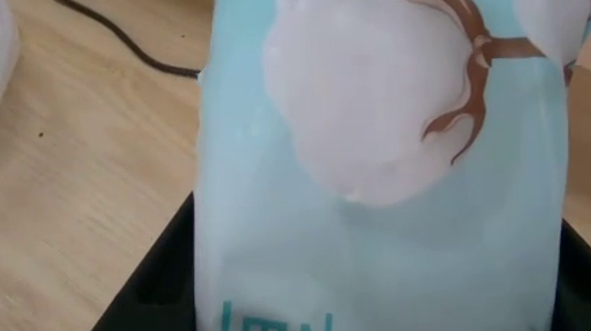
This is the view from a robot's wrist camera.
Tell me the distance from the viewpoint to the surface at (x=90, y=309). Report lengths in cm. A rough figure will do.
Approx. 22 cm

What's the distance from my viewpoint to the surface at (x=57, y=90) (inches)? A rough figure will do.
Approx. 13 in

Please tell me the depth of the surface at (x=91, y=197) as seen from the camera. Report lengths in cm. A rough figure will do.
Approx. 27 cm

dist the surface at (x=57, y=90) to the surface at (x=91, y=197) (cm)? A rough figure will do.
Approx. 10 cm

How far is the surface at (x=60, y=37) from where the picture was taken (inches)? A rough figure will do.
Approx. 14 in

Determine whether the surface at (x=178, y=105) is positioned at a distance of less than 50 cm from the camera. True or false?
True

